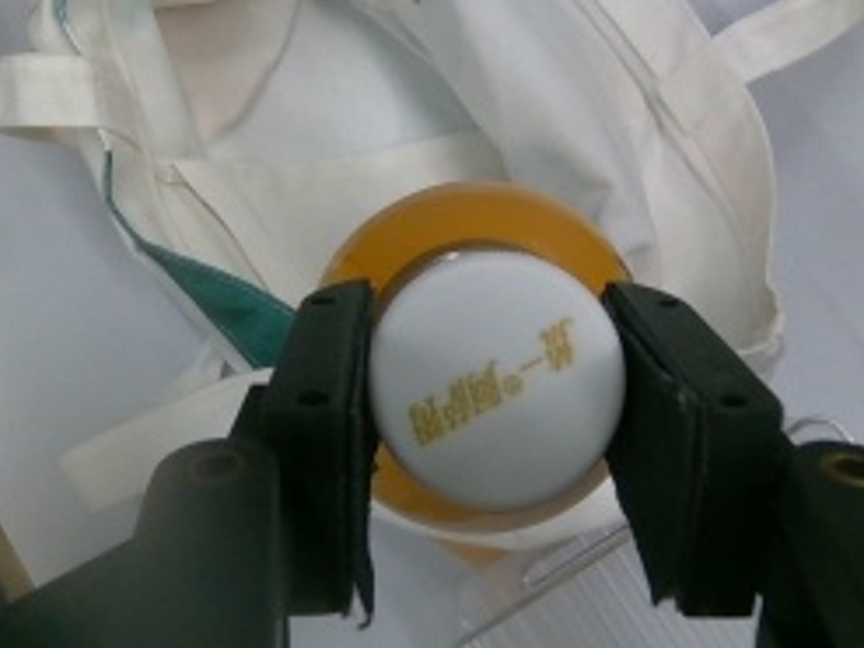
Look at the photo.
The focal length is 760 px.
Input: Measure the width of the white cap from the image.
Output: 2.9 cm
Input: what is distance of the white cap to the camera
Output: 8.8 cm
